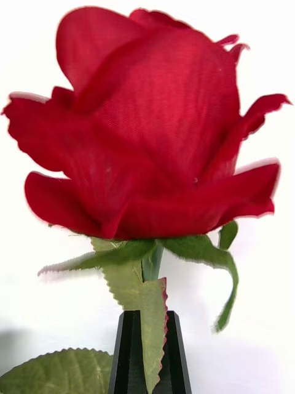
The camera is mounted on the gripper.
The spot at 80,325 is less than 30 cm from camera, true? Answer: yep
Tell me how far into the scene the spot at 14,316 sits, measured from the camera. Answer in cm. Answer: about 14.6 cm
Could you tell me how far apart the spot at 14,316 and the spot at 47,237 really are (cm)? Answer: about 5.4 cm
Give me the range from the camera to the spot at 47,237. Answer in cm. Answer: about 14.2 cm
How far does the camera sit from the spot at 31,27 (cm)? Answer: about 13.8 cm
Work out how far the spot at 264,369 is from the spot at 80,325. Answer in cm. Answer: about 10.7 cm
What distance separates the spot at 25,28 from the camera (cm)? Answer: about 13.8 cm
